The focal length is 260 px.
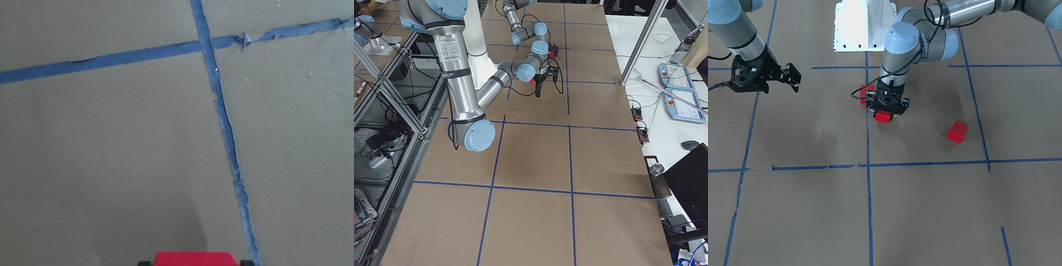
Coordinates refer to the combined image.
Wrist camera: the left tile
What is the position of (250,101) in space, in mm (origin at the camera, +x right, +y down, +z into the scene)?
(60, -26, 213)

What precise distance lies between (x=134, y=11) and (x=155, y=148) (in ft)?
0.380

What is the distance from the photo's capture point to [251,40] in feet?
0.732

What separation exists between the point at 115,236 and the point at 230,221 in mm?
84

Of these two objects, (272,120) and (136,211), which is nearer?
(136,211)

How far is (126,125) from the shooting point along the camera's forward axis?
201mm

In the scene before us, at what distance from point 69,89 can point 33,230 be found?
104mm

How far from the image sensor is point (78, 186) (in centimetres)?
19.0

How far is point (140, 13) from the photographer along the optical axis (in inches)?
8.59

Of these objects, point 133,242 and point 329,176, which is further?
point 329,176

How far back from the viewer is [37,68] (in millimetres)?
203

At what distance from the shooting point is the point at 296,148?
210mm

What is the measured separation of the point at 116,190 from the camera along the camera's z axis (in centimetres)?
19.2

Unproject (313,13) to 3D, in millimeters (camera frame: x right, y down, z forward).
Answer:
(122, -107, 233)

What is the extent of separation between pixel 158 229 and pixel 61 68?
0.143 metres

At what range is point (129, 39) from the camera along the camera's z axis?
0.213 metres

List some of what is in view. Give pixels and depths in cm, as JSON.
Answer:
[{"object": "block", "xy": [193, 259], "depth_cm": 15.3}]
